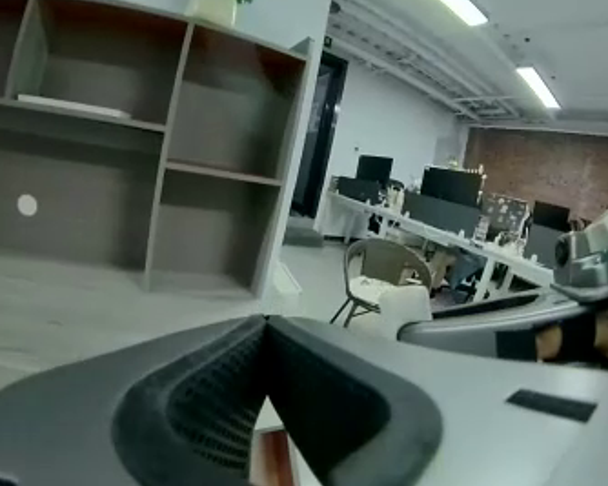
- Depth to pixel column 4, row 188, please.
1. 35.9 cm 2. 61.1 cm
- 1
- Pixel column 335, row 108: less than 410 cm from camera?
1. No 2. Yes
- 2
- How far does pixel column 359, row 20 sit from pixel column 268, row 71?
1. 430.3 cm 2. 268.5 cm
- 2
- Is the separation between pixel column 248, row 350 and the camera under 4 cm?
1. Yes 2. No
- 2
